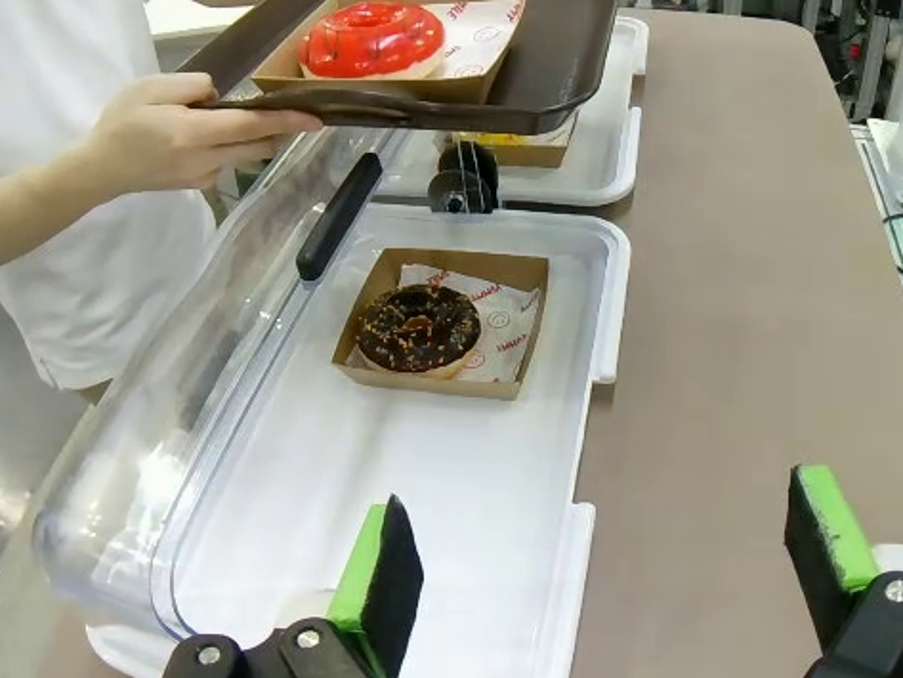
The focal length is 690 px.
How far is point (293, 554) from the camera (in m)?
0.41
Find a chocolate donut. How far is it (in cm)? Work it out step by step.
Pixel: (420, 329)
Edges: (359, 322), (478, 337)
Span in pixels = √((478 - 359)² + (337 - 322)²) = 120 px
True span ≈ 9.3 cm
Distance from the camera = focal length × true span / span in pixels = 690 × 9.3 / 120 = 53.5 cm
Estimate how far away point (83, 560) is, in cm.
24.5
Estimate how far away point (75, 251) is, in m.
0.57
